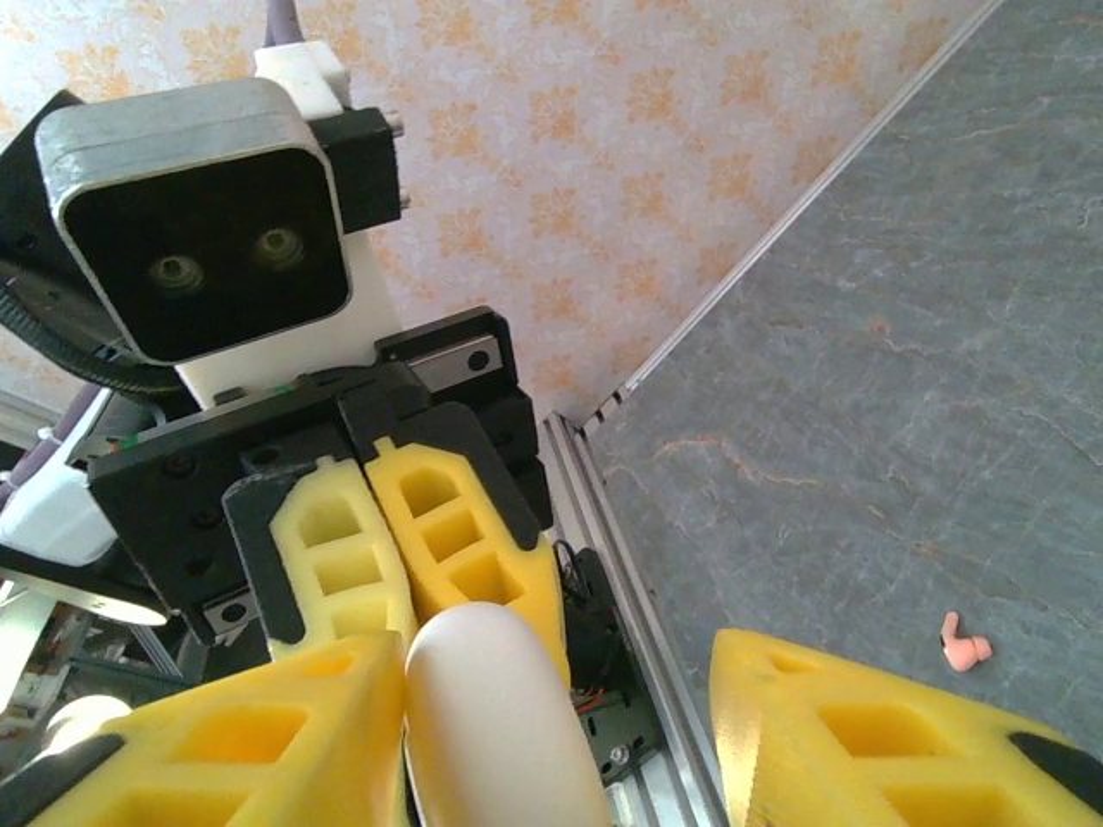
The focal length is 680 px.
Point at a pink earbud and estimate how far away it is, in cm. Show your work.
Pixel: (962, 653)
Edge pixels: (949, 612), (975, 664)
Size in pixels = √((975 - 949)² + (664 - 612)²) = 58 px
Physical size ≈ 2.9 cm
Depth = focal length × physical size / size in pixels = 680 × 2.9 / 58 = 34.0 cm
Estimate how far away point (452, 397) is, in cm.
18.0
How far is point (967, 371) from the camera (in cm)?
43.7
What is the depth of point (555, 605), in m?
0.122
